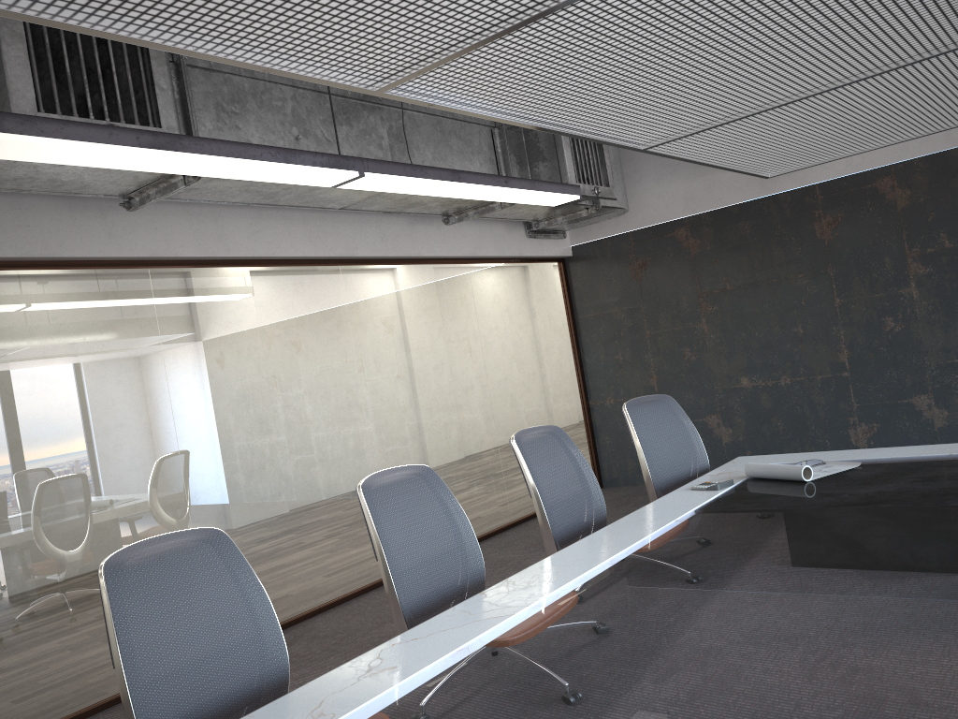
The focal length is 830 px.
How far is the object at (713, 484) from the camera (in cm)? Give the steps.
Opposite edges: (692, 488), (734, 484)
Real span: about 19.8 cm
Span in pixels = sqrt((734 - 692)^2 + (488 - 484)^2) = 42 px
Depth = focal length * real span / span in pixels = 830 * 19.8 / 42 = 391.3 cm
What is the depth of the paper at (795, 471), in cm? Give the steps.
Opposite edges: (745, 473), (859, 465)
Real span: about 53.8 cm
Span in pixels = sqrt((859 - 745)^2 + (473 - 465)^2) = 114 px
Depth = focal length * real span / span in pixels = 830 * 53.8 / 114 = 391.7 cm
